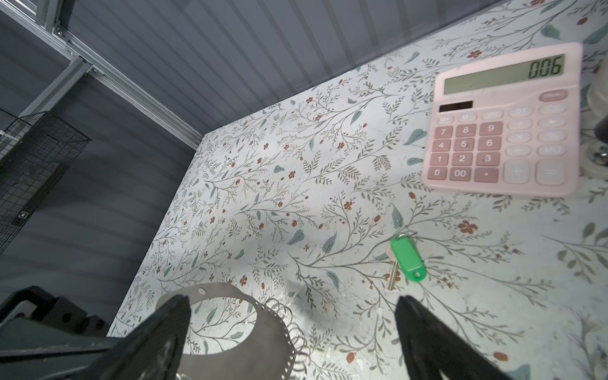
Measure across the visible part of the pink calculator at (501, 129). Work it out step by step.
Real span ≈ 14.7 cm
Opposite edges: (500, 193), (504, 54)
Span in the image = √((504 - 500)² + (193 - 54)²) = 139 px
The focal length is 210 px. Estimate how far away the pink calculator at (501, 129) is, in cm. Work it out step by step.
Distance from the camera = focal length × real span / span in the image = 210 × 14.7 / 139 = 22.2 cm
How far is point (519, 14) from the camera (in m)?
0.295
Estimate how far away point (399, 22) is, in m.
0.400
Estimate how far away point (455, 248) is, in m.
0.220
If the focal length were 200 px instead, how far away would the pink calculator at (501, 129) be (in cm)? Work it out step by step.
Distance from the camera = focal length × real span / span in the image = 200 × 14.7 / 139 = 21.2 cm
